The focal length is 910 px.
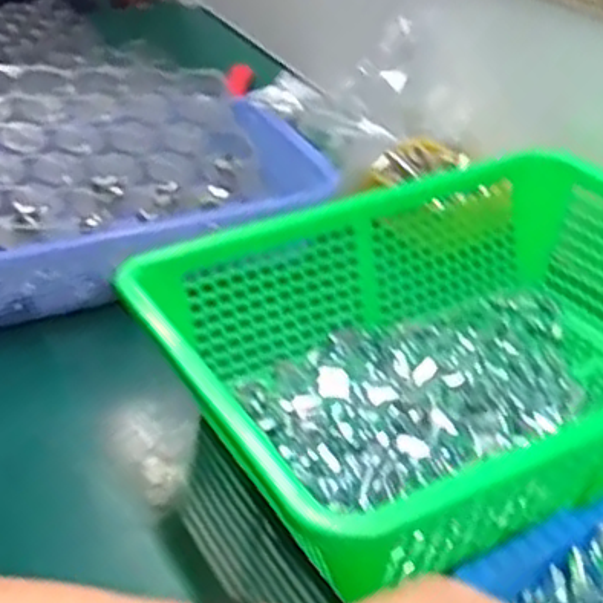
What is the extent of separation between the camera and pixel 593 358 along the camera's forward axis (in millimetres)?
699

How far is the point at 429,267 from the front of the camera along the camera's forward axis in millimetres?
745

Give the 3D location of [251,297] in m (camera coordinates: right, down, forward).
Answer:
(-0.037, -0.002, 0.678)

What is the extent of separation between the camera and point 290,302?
0.70 meters

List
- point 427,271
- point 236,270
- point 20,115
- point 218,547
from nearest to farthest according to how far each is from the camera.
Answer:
point 218,547
point 236,270
point 427,271
point 20,115

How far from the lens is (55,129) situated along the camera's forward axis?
2.858 feet

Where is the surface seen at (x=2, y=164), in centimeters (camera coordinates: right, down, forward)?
(-26.9, -12.2, 83.2)

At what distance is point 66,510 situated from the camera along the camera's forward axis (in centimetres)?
62.3

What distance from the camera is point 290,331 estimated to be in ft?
2.30

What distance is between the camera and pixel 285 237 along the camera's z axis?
68.3 centimetres

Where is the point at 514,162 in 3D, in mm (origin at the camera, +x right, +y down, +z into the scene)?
(178, -114, 765)

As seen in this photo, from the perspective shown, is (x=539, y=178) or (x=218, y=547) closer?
(x=218, y=547)

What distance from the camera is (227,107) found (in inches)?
36.84

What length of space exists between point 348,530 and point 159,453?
244mm

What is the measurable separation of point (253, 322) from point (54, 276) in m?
0.18

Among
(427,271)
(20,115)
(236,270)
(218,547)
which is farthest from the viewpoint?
(20,115)

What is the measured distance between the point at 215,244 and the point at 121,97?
0.35 meters

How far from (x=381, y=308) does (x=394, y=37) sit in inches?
13.06

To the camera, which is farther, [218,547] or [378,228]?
[378,228]

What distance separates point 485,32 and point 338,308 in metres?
0.48

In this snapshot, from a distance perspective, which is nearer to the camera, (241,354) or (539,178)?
(241,354)

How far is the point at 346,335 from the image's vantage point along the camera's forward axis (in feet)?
2.34

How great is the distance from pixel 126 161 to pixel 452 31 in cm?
41.8
